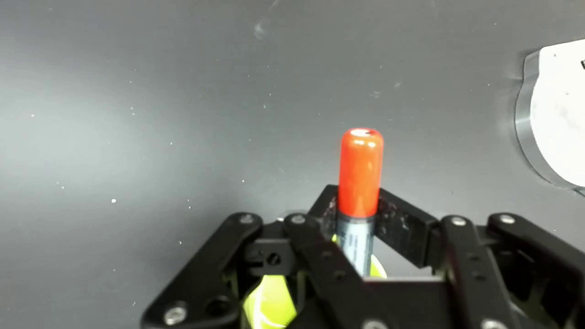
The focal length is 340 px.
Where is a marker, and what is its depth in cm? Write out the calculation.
Position in the image: (361, 178)
Opposite edges: (337, 200), (377, 203)
Size in the image = √((377 - 337)² + (203 - 200)²) = 40 px
Physical size ≈ 1.7 cm
Depth = focal length · physical size / size in the image = 340 · 1.7 / 40 = 14.4 cm
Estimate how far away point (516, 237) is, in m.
0.111
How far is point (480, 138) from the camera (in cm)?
36.2
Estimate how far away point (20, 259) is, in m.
0.238
